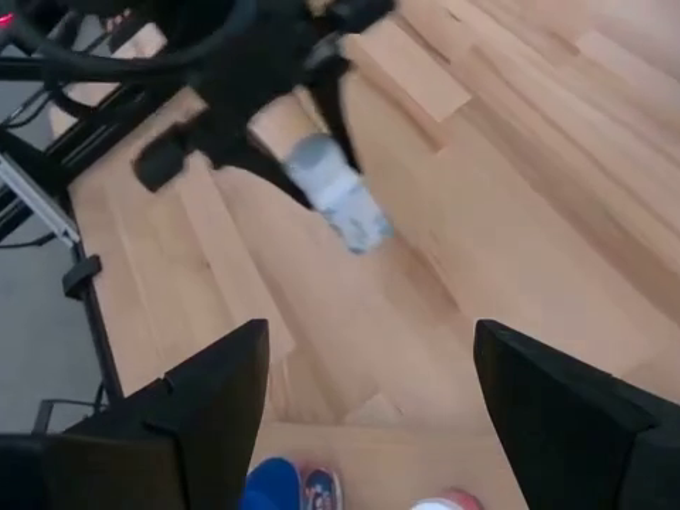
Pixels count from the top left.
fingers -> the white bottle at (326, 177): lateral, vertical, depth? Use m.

0.016 to the left; 0.001 up; 0.199 forward

